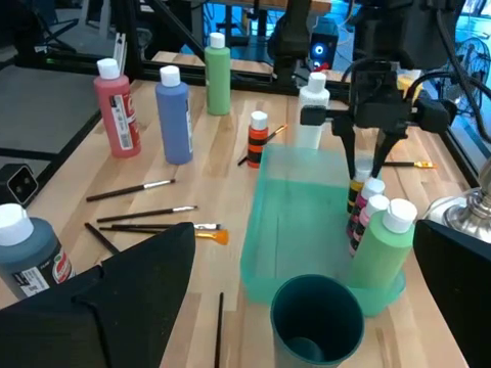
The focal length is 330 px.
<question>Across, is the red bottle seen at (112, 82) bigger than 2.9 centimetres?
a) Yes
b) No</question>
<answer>a) Yes</answer>
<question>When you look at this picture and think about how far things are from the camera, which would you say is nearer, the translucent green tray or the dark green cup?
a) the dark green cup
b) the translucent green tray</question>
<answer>a) the dark green cup</answer>
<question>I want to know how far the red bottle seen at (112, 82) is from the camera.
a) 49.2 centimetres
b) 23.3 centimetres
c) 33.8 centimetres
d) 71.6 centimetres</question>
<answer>a) 49.2 centimetres</answer>
